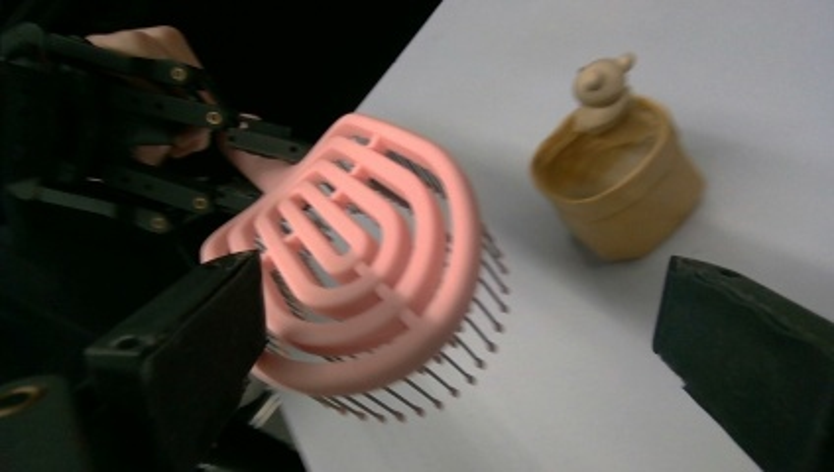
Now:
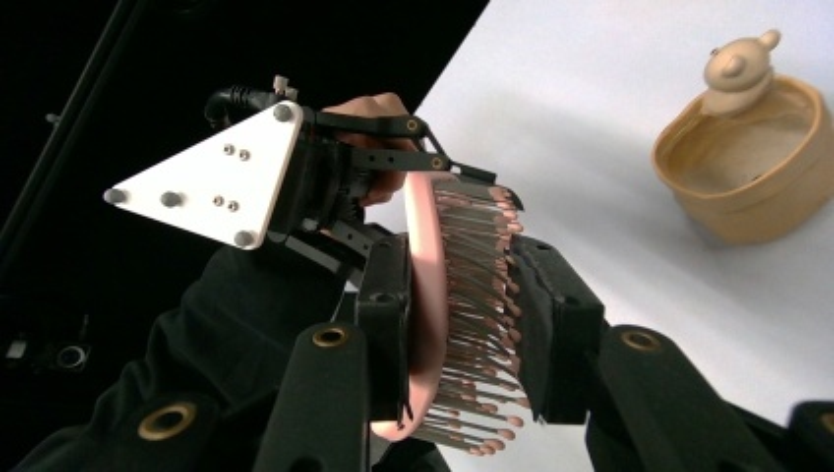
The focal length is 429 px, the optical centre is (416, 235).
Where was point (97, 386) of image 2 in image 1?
out of view
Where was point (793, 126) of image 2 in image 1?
[653, 148]
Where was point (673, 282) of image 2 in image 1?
[556, 298]
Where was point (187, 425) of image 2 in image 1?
on the gripper
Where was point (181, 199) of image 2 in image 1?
out of view
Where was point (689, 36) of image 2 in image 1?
hidden
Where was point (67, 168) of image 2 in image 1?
out of view
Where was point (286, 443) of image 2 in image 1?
on the gripper
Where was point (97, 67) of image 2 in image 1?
out of view
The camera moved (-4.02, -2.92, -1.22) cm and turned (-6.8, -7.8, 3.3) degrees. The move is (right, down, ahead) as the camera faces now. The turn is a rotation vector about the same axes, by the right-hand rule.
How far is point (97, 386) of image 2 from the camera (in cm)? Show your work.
Same point in image 1: out of view, so can't triangulate
Depth ≈ 122.3 cm
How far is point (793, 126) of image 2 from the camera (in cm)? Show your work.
Same point in image 1: (653, 148)
Lens distortion: small
Corrected for the turn = (653, 148) rotated by (6.8, 7.8, -3.3) degrees = (739, 65)
Shift in y = 65 − 126 = -61 px
Pixels from centre = 65 − 235 = -170 px
Depth = (focal length × move down − pixels from centre × move ahead) ÷ shift = (429 × (-2.92) − (-170) × (-1.22)) ÷ (-61) = (-1252.68 − 207.4) ÷ (-61) = -1460.08 ÷ (-61) = 23.9 cm
